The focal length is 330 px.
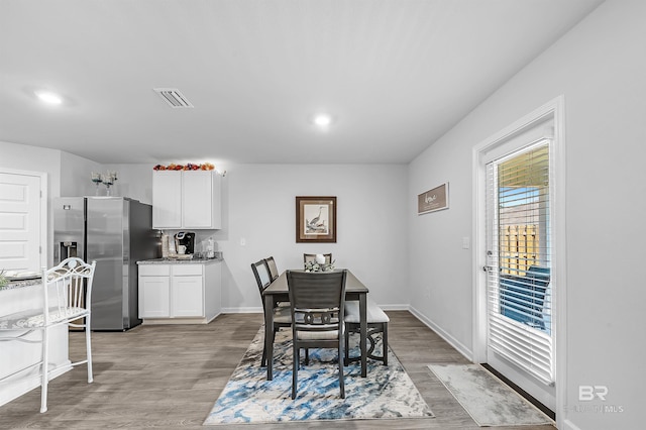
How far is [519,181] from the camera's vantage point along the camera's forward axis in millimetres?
2545

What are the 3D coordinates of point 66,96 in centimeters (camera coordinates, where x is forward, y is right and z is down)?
(271, -212, -98)

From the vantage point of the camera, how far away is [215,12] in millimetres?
1711

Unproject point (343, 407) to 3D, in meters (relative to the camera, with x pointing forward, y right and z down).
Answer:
(2.34, 0.15, 1.37)

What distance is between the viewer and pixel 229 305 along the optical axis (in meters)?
5.27

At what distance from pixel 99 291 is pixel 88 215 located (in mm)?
1007

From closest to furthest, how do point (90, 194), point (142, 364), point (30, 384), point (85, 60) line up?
1. point (85, 60)
2. point (30, 384)
3. point (142, 364)
4. point (90, 194)

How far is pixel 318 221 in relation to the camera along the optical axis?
5355mm

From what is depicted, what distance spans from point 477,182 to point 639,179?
1.54m

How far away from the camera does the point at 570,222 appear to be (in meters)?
1.92

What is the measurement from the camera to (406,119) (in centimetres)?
332

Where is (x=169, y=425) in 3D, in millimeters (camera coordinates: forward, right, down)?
(2158, -1013, 1386)

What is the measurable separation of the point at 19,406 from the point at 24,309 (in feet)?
2.40

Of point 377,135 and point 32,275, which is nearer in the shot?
point 32,275

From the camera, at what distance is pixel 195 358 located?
130 inches

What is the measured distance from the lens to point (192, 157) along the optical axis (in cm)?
492

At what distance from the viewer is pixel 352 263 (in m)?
5.38

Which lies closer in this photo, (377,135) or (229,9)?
(229,9)

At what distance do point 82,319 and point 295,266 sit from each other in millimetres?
2922

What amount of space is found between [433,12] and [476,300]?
95.0 inches

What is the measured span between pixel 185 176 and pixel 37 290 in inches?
98.3

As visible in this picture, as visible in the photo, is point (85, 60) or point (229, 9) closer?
point (229, 9)

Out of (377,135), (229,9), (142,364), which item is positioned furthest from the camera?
(377,135)
